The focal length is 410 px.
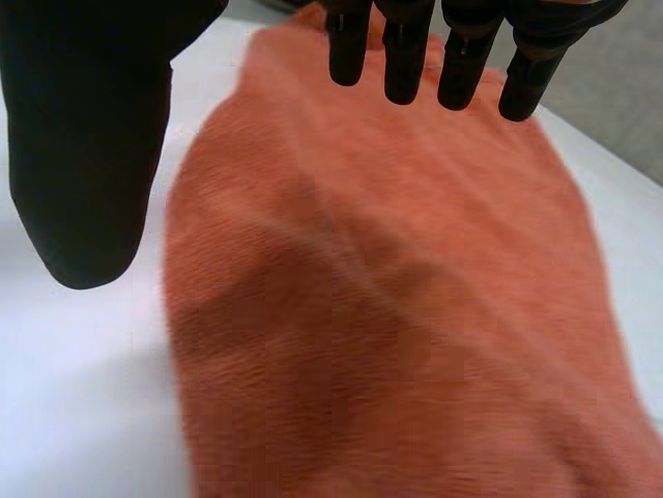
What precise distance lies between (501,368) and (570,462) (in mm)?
50

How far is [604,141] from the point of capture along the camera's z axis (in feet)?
2.181

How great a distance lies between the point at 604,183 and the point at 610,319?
0.304 m

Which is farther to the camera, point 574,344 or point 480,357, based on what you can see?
point 574,344

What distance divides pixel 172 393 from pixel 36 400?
52 millimetres

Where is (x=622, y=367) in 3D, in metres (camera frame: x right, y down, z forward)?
(0.191, 0.079, 0.262)

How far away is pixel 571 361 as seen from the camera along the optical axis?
0.245 metres

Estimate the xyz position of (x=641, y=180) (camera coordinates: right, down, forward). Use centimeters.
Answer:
(46.8, -9.8, 60.2)

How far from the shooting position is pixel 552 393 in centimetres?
21.4

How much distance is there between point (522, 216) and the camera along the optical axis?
0.361 meters

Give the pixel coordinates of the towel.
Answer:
(394, 310)

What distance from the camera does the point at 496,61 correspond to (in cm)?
77.5

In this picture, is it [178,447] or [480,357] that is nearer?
[178,447]

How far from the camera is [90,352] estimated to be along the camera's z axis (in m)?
0.181

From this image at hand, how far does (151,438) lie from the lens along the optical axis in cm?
16.6

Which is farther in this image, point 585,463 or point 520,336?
point 520,336

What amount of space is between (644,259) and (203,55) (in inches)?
18.94

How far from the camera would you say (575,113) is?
69.1 centimetres
